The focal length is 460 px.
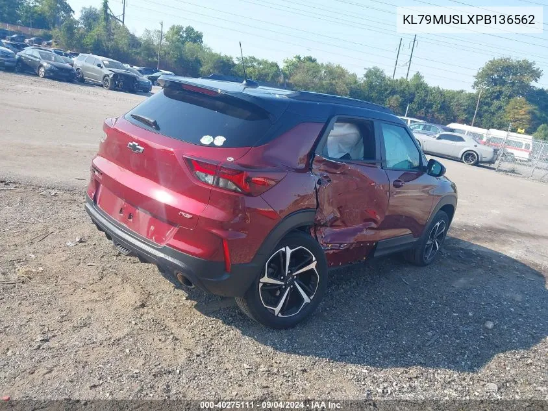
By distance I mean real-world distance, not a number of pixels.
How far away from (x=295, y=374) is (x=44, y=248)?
2830 millimetres

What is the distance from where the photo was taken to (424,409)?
123 inches

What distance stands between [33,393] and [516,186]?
18.4m

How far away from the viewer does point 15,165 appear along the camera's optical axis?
285 inches

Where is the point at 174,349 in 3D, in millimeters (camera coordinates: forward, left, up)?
(3327, 713, -1038)

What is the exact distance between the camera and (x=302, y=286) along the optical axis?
389 centimetres

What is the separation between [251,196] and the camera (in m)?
3.25

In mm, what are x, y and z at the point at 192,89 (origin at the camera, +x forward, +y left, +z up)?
(3831, 676, 958)

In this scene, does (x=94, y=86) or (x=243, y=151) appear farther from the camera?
(x=94, y=86)

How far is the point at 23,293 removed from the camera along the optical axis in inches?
145

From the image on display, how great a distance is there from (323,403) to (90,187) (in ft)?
8.73

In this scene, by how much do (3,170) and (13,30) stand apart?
81078 millimetres

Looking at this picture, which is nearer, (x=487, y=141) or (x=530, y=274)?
(x=530, y=274)

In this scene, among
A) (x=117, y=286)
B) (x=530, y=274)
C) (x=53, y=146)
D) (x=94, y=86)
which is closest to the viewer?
(x=117, y=286)

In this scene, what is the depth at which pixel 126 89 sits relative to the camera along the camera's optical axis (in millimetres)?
30163

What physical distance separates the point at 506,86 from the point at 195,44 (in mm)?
49174

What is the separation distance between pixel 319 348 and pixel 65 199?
13.7ft

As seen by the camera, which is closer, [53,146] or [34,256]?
[34,256]

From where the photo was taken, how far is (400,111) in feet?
196

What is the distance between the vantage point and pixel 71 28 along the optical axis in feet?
194

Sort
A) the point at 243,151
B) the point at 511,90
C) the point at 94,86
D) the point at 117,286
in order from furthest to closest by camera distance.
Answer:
the point at 511,90 > the point at 94,86 > the point at 117,286 > the point at 243,151

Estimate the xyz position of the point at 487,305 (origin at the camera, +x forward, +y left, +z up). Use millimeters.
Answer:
(5010, -2321, -1085)

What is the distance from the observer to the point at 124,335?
11.1ft
